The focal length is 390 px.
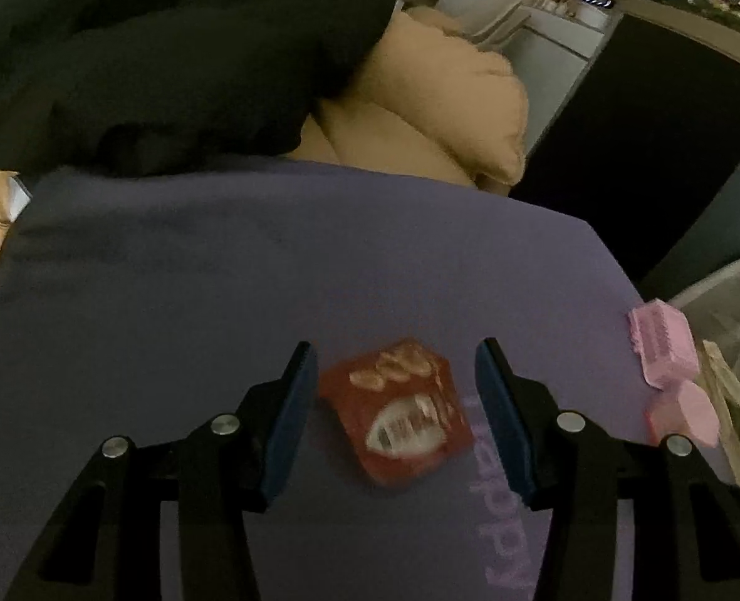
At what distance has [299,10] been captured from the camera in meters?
0.319

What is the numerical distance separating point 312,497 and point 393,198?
224 millimetres

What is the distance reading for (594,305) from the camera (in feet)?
0.985

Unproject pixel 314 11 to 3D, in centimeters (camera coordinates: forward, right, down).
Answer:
(33.1, -6.7, -31.2)

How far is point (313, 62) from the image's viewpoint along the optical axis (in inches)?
11.81

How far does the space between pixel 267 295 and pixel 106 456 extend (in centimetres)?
14.3

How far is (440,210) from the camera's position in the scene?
0.306m

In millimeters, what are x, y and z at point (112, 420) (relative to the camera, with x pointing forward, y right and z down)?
(132, -110, 54)

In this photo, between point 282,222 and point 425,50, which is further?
point 425,50

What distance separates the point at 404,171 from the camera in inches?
15.53

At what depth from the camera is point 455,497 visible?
0.529ft

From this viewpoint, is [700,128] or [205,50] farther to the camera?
[700,128]

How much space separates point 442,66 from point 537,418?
1.525 feet

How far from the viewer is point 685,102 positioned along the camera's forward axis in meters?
0.367

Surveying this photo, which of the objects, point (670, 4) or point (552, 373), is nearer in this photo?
point (552, 373)

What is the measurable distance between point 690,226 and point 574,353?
12.42 inches

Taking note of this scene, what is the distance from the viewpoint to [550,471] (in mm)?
67

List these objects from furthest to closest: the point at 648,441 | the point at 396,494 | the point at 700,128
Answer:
the point at 700,128, the point at 648,441, the point at 396,494

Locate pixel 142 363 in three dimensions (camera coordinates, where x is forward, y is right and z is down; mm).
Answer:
(154, -105, 31)

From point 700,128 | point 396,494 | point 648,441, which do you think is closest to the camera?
point 396,494

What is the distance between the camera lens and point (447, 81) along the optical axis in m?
0.409

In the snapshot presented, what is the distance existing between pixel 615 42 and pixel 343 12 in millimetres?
574

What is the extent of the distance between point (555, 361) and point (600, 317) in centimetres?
9.5
